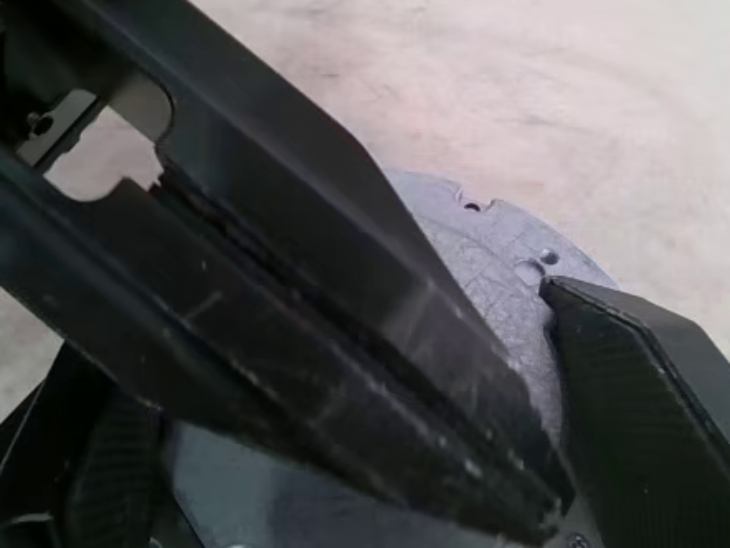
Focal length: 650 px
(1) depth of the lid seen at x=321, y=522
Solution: about 0.082m
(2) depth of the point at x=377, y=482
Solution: about 0.061m
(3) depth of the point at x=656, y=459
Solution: about 0.071m
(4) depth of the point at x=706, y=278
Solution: about 0.141m
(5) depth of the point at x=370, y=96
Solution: about 0.156m
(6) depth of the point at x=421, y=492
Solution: about 0.064m
